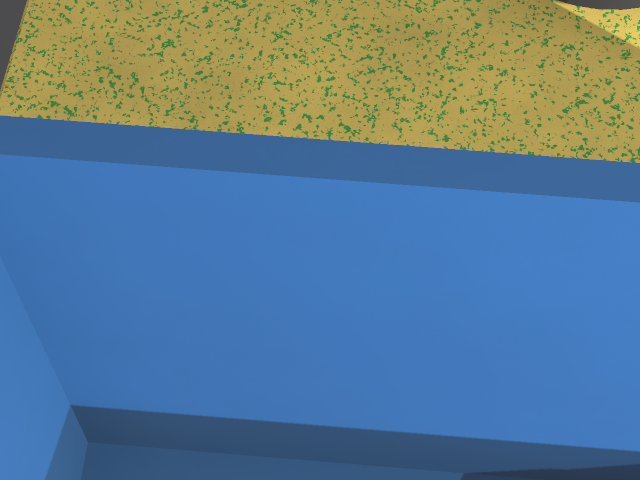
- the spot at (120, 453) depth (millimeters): 488
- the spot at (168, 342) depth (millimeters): 394
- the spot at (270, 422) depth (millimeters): 452
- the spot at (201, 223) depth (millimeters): 322
